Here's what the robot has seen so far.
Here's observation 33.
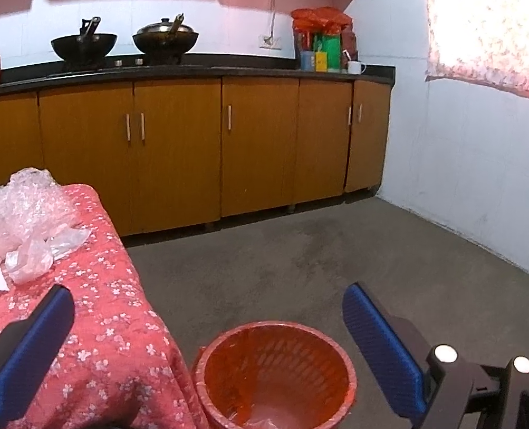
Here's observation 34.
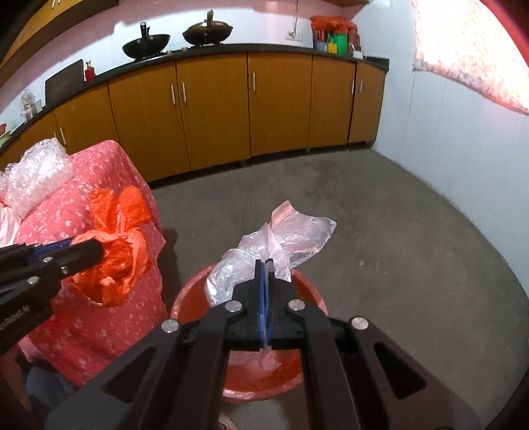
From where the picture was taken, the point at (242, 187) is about 111 centimeters away.
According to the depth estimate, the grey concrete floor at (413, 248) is 73 centimeters from the camera.
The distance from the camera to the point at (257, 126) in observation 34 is 113 centimeters.
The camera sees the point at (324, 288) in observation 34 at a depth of 64 centimeters.
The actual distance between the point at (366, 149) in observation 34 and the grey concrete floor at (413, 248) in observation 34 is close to 114 centimeters.
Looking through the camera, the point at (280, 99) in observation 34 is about 106 centimeters away.
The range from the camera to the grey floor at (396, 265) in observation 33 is 135 centimeters.
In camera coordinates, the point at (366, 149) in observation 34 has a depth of 157 centimeters.
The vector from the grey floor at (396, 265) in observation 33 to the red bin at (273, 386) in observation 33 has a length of 91 centimeters.
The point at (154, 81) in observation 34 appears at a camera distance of 75 centimeters.
